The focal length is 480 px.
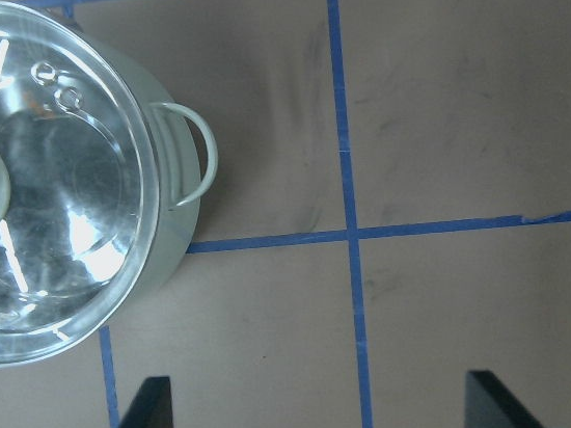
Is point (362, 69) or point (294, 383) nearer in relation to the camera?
point (362, 69)

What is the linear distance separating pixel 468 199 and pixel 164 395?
362mm

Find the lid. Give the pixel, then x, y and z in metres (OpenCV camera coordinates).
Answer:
[49,195], at (-0.171, -0.013, 0.346)

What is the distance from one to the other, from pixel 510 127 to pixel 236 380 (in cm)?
34.2

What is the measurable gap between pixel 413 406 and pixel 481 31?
345 mm

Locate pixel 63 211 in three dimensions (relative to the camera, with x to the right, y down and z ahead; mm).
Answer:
(-161, -2, 347)

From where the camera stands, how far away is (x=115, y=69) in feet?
0.985

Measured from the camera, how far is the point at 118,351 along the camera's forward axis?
461 millimetres

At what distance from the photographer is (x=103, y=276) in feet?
1.108

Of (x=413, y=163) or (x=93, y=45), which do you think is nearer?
(x=93, y=45)

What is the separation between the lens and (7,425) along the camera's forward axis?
0.474m

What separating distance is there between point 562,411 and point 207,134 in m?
0.408

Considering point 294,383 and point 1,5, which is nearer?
point 1,5

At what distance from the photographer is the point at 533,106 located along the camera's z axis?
0.421 m

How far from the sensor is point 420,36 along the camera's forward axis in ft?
1.373

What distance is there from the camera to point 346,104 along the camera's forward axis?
1.402ft

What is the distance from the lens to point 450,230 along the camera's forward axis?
1.428ft

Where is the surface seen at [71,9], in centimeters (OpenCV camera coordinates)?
(-19.4, -18.5, 42.9)
